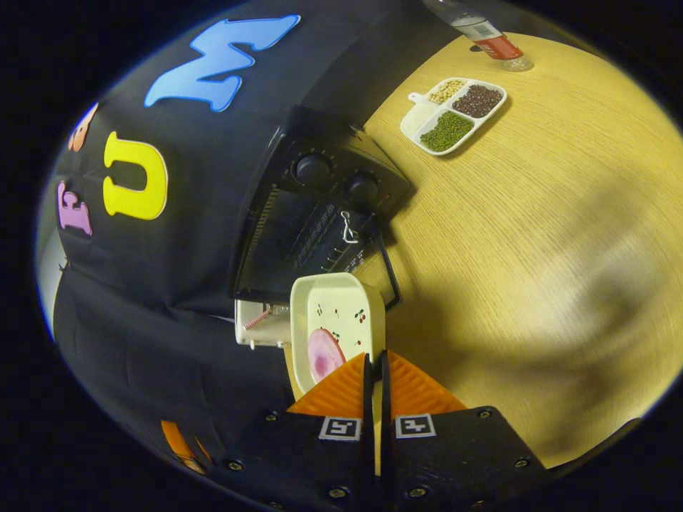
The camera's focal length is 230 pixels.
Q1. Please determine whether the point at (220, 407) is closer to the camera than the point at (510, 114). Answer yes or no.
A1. no

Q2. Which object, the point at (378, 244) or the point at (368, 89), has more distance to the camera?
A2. the point at (368, 89)

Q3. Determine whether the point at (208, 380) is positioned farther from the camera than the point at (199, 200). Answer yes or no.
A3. yes

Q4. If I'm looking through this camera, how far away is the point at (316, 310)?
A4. 22.0 cm

